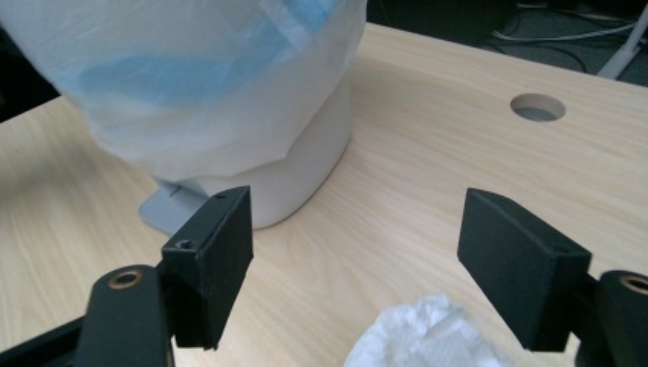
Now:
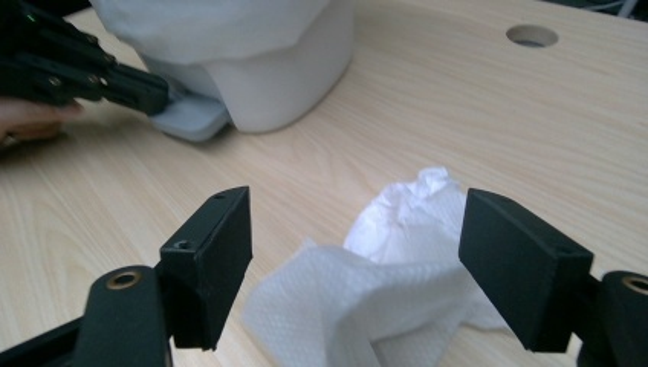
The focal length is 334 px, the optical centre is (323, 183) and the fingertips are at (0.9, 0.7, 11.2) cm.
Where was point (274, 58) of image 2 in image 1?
[264, 168]
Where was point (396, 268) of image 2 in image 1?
out of view
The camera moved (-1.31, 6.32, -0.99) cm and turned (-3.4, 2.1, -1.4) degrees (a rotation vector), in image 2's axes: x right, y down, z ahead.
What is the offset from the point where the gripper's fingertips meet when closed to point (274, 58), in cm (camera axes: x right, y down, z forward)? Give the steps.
In image 1: (264, 168)
Lens distortion: small
Corrected for the turn = (264, 168) rotated by (3.4, -2.1, 1.4) degrees = (252, 146)
Shift in y = 146 - 58 = 88 px
Pixels from centre = 146 - 183 = -37 px
Depth = (focal length × move down - pixels from centre × move ahead) / shift = (334 × 6.32 - (-37) × (-0.99)) / 88 = (2110.88 - 36.63) / 88 = 2074.25 / 88 = 23.6 cm
Right of the camera = (x - centre x) × depth / focal length = (274 - 323) × 23.6 / 334 = -3.5 cm
Down from the camera = (y - centre y) × depth / focal length = (58 - 183) × 23.6 / 334 = -8.8 cm
From the fingertips = (right, down, depth) - fingertips = (-3.5, -8.8, 23.6) - (0.9, 0.7, 11.2) = (-4.4, -9.5, 12.4) cm
If I closed now, would that point be between the fingertips? no
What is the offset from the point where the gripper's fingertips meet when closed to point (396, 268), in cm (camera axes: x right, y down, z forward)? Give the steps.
In image 1: out of view, so can't triangulate
Estimated depth ≈ 12.7 cm
Right of the camera = (x - centre x) × depth / focal length = (396 - 323) × 12.7 / 334 = 2.8 cm
Down from the camera = (y - centre y) × depth / focal length = (268 - 183) × 12.7 / 334 = 3.2 cm
From the fingertips = (right, down, depth) - fingertips = (2.8, 3.2, 12.7) - (0.9, 0.7, 11.2) = (1.9, 2.5, 1.5) cm
If I closed now, would that point be between the fingertips? no
